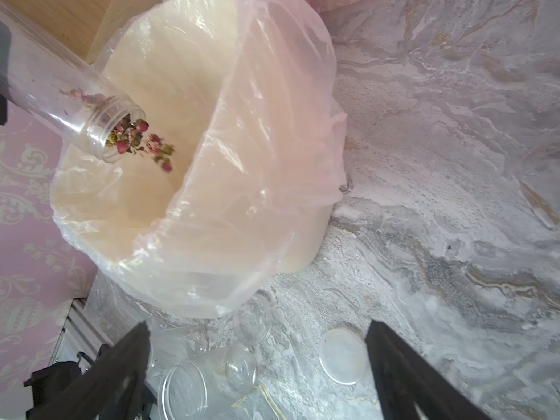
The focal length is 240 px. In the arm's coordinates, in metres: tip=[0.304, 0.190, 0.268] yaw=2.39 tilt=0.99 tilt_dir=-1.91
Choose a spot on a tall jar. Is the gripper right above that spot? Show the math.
Tall jar: at (32, 78)
Where the gripper would land: (367, 320)
Offset right in the image ≈ -0.168 m
Offset up in the image ≈ 0.162 m
Image right, in the arm's axes = (cos(yaw), sin(yaw)) = (cos(2.39), sin(2.39)) = (-0.731, 0.683)
Image up, in the arm's axes = (-sin(yaw), cos(yaw)) = (-0.683, -0.731)
Move = offset right × image right + offset up × image up = -0.168 × (-0.731, 0.683) + 0.162 × (-0.683, -0.731) = (0.012, -0.233) m
Goal = tip + move = (0.304, 0.190) + (0.012, -0.233) = (0.316, -0.043) m
Distance to move = √(0.012² + (-0.233)²) = 0.233 m
Lined up (within 0.02 m)? 0.233 ≥ 0.02, so no
